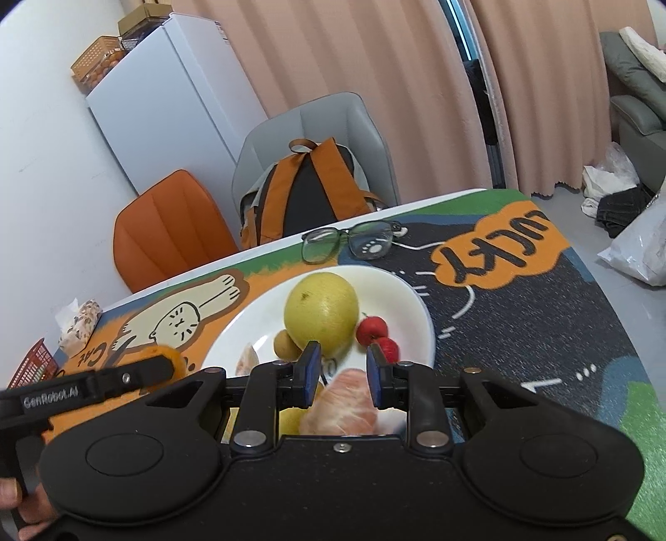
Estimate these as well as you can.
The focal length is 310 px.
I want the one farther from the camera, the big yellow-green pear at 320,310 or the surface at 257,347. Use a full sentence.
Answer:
Of the big yellow-green pear at 320,310 and the surface at 257,347, the one sitting further away is the surface at 257,347.
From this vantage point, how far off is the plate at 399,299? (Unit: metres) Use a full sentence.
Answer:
From the lens, the plate at 399,299 is about 0.239 metres away.
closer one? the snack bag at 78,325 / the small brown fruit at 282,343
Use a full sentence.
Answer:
Looking at the snack bag at 78,325 and the small brown fruit at 282,343, what sits nearer the lens is the small brown fruit.
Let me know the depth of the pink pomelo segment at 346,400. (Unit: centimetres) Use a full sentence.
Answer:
The distance between the lens and the pink pomelo segment at 346,400 is 18.1 centimetres.
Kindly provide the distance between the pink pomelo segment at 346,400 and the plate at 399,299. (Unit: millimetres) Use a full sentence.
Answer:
In the real scene, the pink pomelo segment at 346,400 and the plate at 399,299 are separated by 93 millimetres, point to point.
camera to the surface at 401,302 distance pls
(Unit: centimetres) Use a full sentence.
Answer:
The surface at 401,302 is at a depth of 23.7 centimetres.
